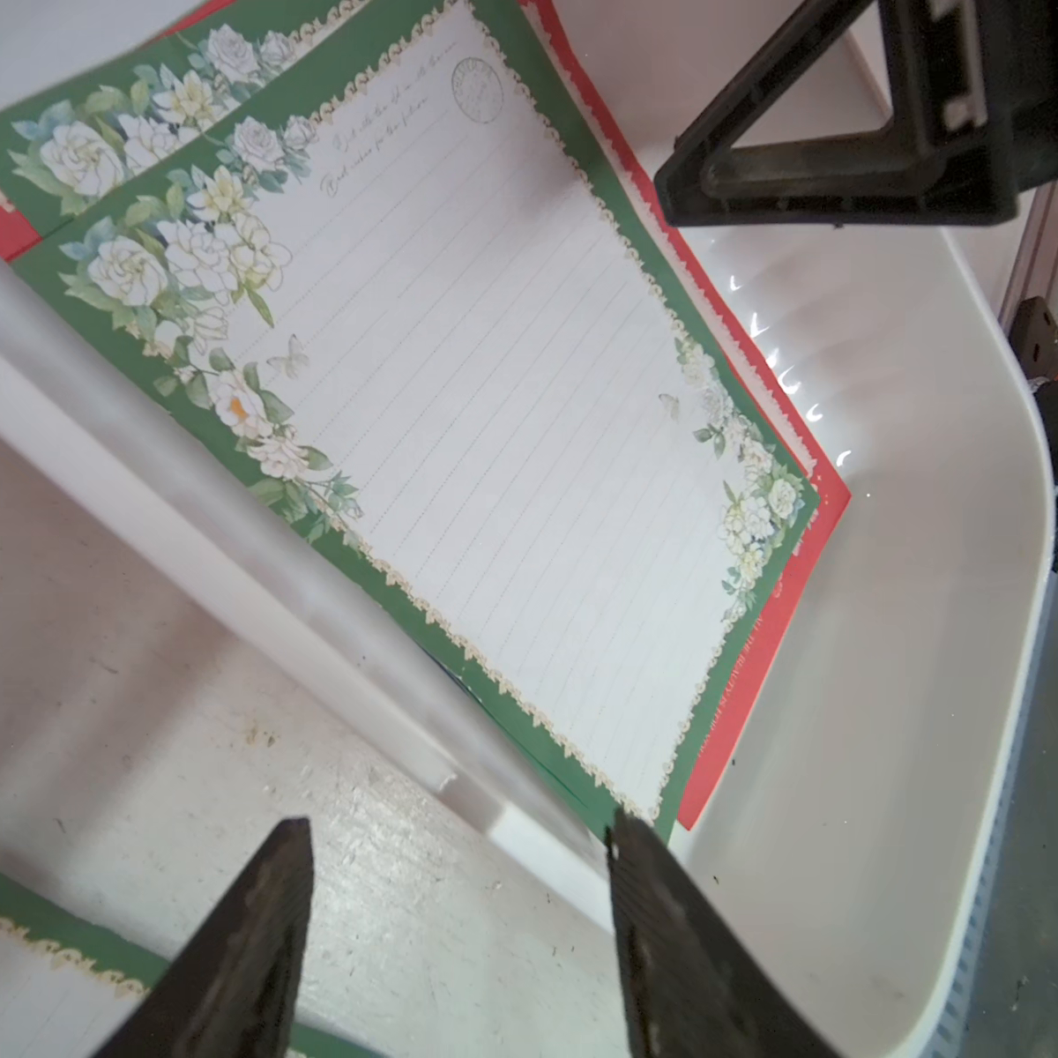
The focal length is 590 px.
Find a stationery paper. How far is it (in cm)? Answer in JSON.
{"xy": [386, 288], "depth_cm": 18.5}
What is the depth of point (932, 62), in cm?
13.6
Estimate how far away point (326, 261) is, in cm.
17.7
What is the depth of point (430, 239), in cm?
19.4
